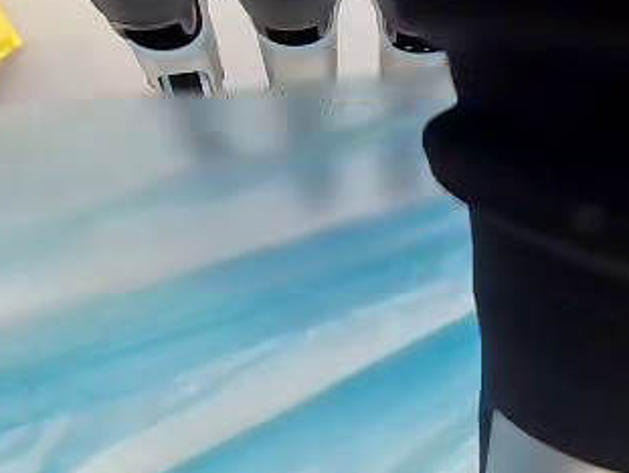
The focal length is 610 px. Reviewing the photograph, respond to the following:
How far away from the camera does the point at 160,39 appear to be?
14.3 centimetres

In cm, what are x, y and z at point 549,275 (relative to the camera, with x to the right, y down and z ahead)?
(2.5, 0.4, 6.1)

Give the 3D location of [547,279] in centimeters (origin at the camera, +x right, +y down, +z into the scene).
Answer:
(2.5, 0.4, 6.2)

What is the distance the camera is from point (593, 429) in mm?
65

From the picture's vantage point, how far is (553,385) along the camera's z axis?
0.218 feet

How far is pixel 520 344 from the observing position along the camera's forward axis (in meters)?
0.069

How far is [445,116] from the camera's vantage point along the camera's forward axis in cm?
7.1

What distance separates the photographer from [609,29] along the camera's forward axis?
50 mm

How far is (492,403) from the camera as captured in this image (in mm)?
79

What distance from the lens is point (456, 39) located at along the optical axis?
6.3cm
